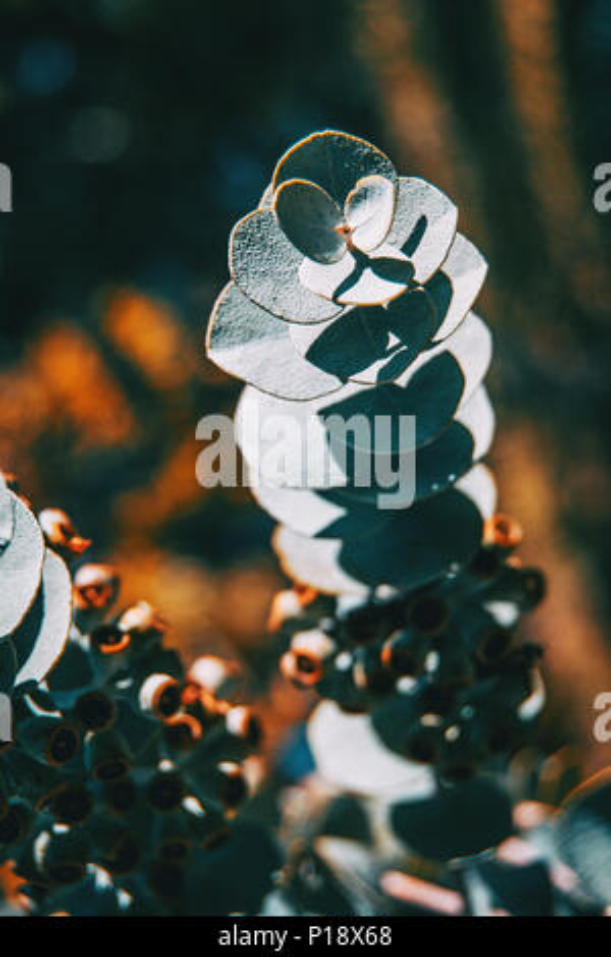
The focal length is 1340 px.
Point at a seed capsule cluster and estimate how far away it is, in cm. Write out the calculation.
Pixel: (428, 658)
Opposite edges: (284, 654), (536, 662)
Span in the image = √((536 - 284)² + (662 - 654)²) = 252 px
Actual span ≈ 3.7 cm
Distance from the camera = focal length × actual span / span in the image = 1340 × 3.7 / 252 = 19.7 cm
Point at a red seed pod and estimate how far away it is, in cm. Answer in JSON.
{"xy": [308, 656], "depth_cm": 19.7}
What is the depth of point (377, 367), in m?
0.168
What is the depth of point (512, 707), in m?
0.202
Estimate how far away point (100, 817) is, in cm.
18.8
